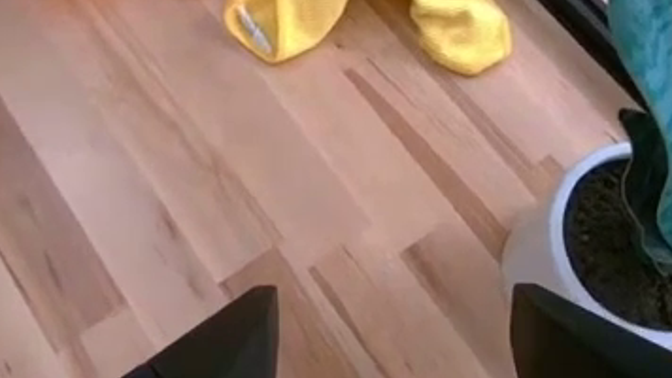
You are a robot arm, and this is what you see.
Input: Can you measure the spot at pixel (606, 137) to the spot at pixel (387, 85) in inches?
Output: 5.6
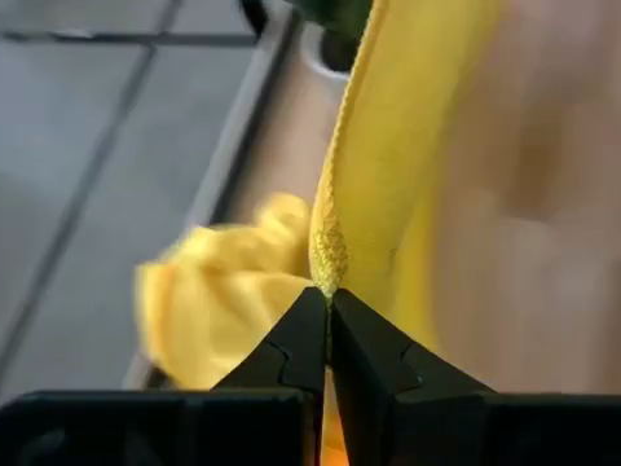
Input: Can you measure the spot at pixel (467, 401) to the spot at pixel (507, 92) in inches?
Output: 15.7
